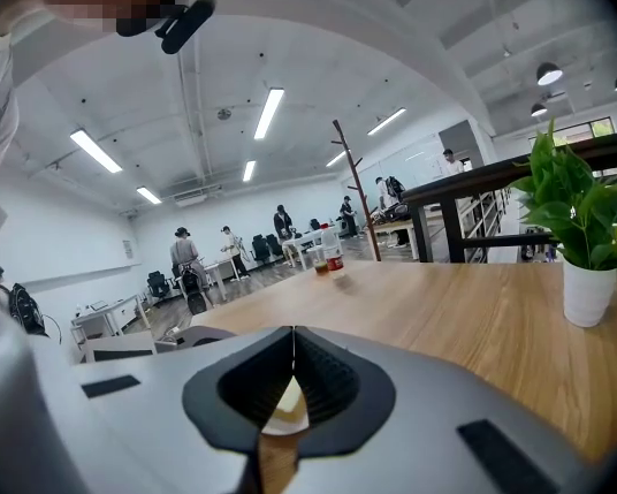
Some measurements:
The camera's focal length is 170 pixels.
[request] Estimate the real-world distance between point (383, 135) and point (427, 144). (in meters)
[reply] approx. 1.56 m
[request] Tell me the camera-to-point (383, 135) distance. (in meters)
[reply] approx. 5.08 m
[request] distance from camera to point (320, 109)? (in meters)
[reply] approx. 3.78 m
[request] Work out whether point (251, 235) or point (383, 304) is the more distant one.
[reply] point (251, 235)
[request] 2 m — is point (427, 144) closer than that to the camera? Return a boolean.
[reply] false
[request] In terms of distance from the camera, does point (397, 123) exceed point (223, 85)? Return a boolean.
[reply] true
